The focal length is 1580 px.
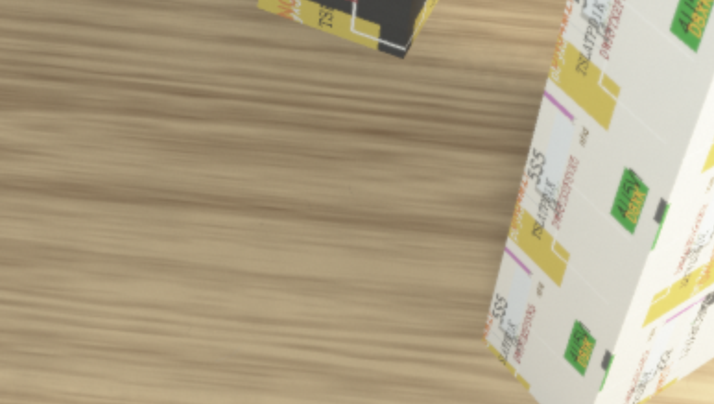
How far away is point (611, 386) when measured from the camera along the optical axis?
61.0 centimetres

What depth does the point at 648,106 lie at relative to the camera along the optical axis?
1.653ft

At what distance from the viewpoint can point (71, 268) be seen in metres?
0.67

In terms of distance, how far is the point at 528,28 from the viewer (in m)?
0.79

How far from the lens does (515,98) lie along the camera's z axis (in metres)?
0.76

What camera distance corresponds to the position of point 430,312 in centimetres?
67.1

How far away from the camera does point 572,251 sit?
0.58 m

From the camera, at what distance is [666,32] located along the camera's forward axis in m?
0.48

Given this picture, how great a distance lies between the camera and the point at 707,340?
64.6 centimetres
